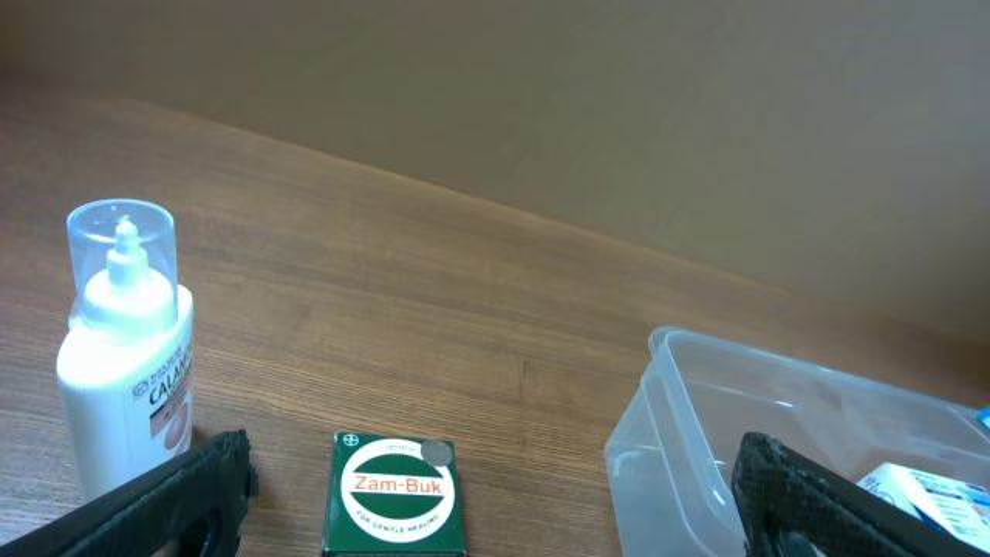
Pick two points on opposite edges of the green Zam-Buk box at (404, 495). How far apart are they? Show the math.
Physical span ~ 6.3 cm
Opposite edges: (328, 495), (460, 495)
Span in pixels = 460 - 328 = 132 px
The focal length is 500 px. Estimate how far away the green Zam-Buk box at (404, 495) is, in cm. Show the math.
Depth = focal length * physical span / span in pixels = 500 * 6.3 / 132 = 23.9 cm
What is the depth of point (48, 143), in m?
0.434
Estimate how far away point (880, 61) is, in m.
0.524
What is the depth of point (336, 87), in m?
0.549
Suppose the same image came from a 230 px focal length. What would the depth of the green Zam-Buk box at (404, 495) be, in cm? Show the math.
Depth = focal length * physical span / span in pixels = 230 * 6.3 / 132 = 11.0 cm
